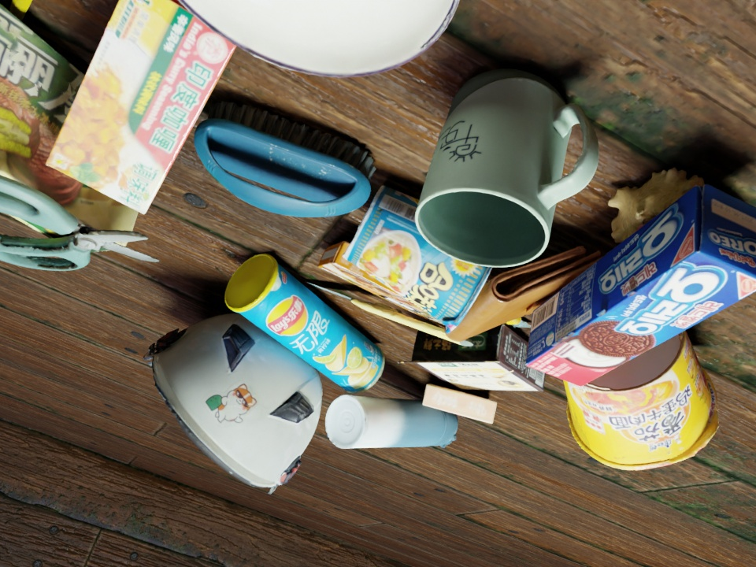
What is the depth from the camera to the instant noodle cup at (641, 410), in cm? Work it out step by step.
Edges: (575, 441), (711, 384)
Physical size parallel to the image plane ~ 13.4 cm
Size in the image = sqrt((711 - 575)**2 + (441 - 384)**2) = 147 px
Focal length ~ 720 px
Distance from the camera = focal length * physical size / size in the image = 720 * 13.4 / 147 = 65.6 cm
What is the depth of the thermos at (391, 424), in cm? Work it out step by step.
Edges: (325, 421), (458, 421)
Physical size parallel to the image plane ~ 17.4 cm
Size in the image = 458 - 325 = 133 px
Distance from the camera = focal length * physical size / size in the image = 720 * 17.4 / 133 = 94.2 cm
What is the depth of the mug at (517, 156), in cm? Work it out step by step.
Edges: (538, 78), (466, 261)
Physical size parallel to the image plane ~ 12.4 cm
Size in the image = sqrt((538 - 466)**2 + (261 - 78)**2) = 197 px
Distance from the camera = focal length * physical size / size in the image = 720 * 12.4 / 197 = 45.3 cm
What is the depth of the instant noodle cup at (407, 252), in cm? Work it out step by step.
Edges: (363, 217), (476, 296)
Physical size parallel to the image plane ~ 11.6 cm
Size in the image = sqrt((476 - 363)**2 + (296 - 217)**2) = 138 px
Distance from the camera = focal length * physical size / size in the image = 720 * 11.6 / 138 = 60.5 cm
